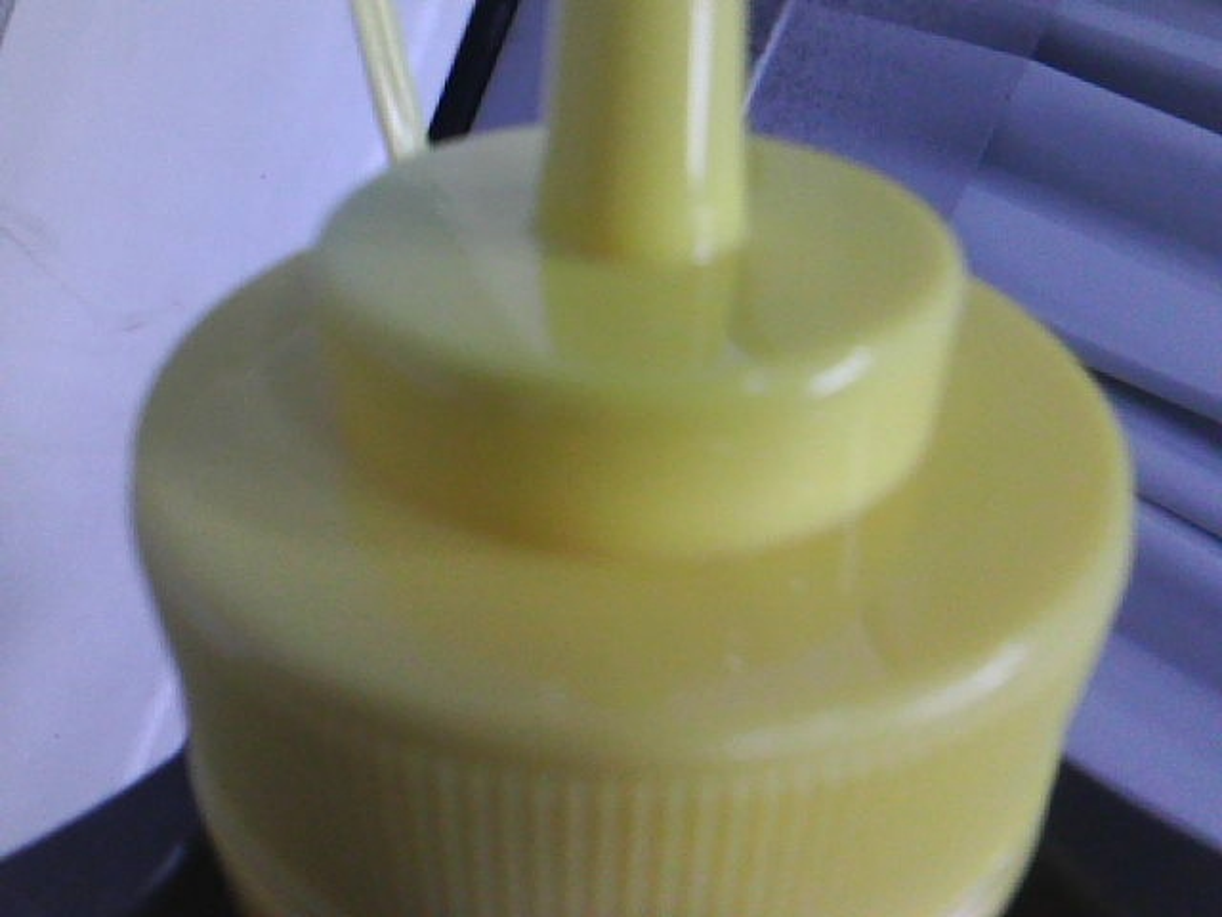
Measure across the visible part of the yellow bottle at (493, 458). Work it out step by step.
True size ≈ 7.3 cm
Opposite edges: (140, 458), (1123, 458)
Size in the image = 1123 - 140 = 983 px
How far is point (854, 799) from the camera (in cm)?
5.5
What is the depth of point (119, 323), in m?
0.236
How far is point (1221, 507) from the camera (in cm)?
77.8
